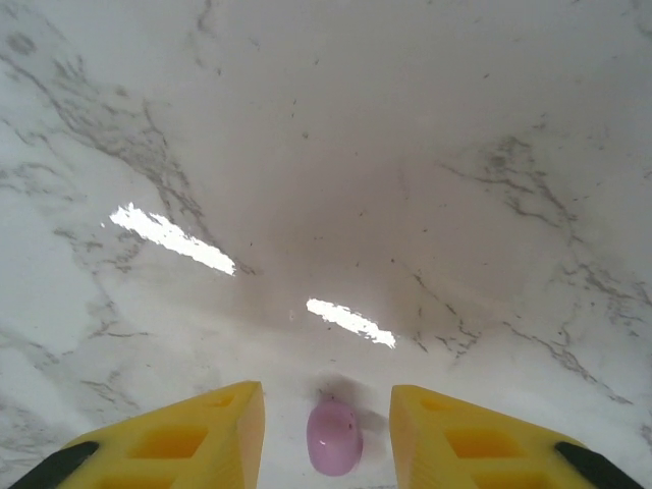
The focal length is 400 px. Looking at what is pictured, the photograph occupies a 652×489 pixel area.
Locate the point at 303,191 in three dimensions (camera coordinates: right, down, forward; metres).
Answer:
(-0.006, -0.013, 0.095)

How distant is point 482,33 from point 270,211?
0.060m

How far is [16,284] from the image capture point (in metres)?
0.109

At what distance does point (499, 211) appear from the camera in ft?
0.308

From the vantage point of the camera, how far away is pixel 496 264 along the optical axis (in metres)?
0.099

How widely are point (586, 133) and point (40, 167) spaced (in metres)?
0.127

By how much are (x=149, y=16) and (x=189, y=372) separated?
3.62 inches

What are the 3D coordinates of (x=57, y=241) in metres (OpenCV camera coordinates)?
(-0.071, -0.001, 0.103)

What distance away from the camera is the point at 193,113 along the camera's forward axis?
0.089m

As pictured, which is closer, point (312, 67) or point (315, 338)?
point (312, 67)

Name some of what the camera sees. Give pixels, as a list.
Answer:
- loose pink earbud (334, 436)

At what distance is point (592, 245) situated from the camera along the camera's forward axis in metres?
0.096

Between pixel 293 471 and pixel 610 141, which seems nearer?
pixel 610 141

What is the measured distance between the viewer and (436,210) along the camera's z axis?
9.5cm

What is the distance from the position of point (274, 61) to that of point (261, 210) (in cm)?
3.4

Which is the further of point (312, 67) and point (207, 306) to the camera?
point (207, 306)

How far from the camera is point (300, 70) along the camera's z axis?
85 millimetres

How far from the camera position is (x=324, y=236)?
0.099m
